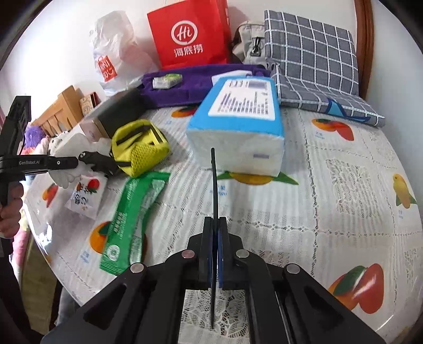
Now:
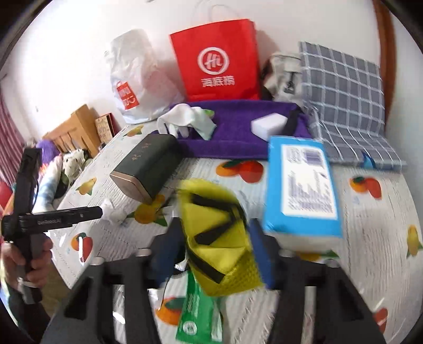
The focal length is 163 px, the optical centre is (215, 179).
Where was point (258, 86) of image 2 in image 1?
[227, 53]
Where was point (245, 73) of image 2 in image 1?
[213, 41]
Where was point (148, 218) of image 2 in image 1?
hidden
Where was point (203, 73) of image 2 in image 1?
[175, 44]
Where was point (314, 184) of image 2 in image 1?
[252, 98]
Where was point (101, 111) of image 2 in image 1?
[86, 91]
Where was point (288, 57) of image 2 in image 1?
[253, 25]
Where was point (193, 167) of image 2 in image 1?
[153, 114]
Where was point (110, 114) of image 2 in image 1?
[94, 93]
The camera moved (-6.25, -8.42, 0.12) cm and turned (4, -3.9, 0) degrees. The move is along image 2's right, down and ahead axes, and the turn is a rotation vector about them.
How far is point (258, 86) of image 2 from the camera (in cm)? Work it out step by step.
Same point in image 1: (227, 53)
Lens distortion: too large to triangulate
Depth ≈ 39.6 cm
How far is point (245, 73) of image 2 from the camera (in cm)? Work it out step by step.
Same point in image 1: (213, 41)
Lens distortion: too large to triangulate
Depth ≈ 36.6 cm
